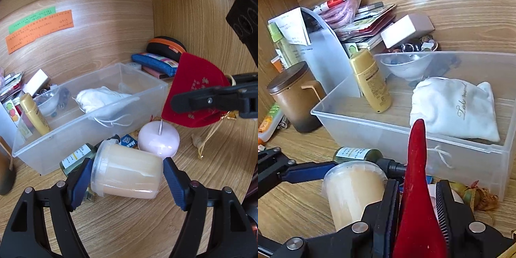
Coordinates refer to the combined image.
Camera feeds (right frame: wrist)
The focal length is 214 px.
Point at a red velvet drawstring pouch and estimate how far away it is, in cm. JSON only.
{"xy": [417, 226], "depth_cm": 8.1}
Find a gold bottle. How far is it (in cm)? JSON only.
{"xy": [372, 81], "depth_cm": 31.3}
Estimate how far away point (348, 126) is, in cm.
24.1
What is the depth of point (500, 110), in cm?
27.6
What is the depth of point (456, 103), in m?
0.231
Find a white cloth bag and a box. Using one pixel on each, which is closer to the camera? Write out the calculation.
White cloth bag: at (457, 109), depth ≈ 22.7 cm
Box: at (505, 161), depth ≈ 14.5 cm
Comparison: 14.5 < 22.7
Answer: box
